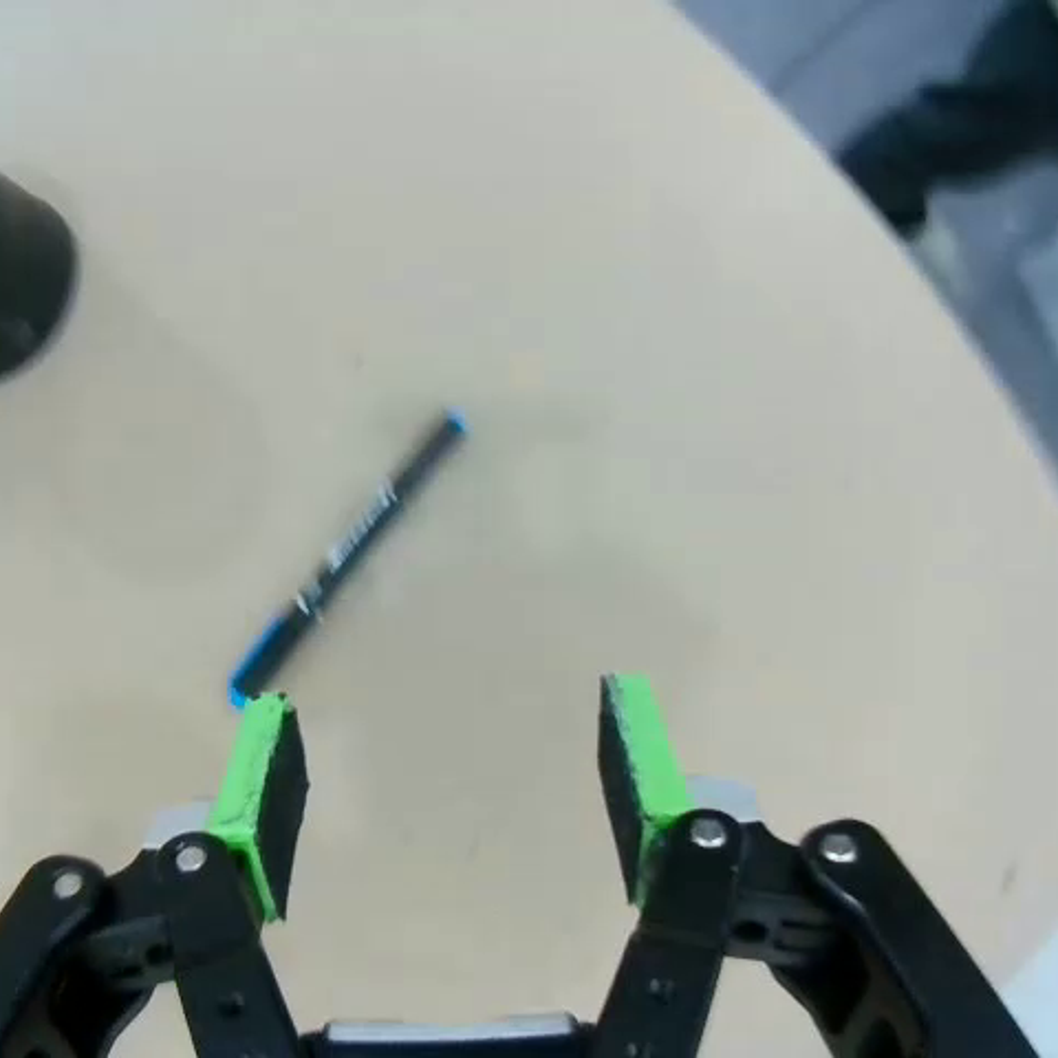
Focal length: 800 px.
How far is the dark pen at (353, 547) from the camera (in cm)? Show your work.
Actual size ≈ 13.3 cm
Endpoints: (229, 702), (461, 413)
Apparent size = √((461 − 229)² + (702 − 413)²) = 371 px
Depth = focal length × actual size / apparent size = 800 × 13.3 / 371 = 28.7 cm
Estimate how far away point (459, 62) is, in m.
0.28
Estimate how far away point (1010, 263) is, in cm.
118.6
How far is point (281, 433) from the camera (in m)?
0.28
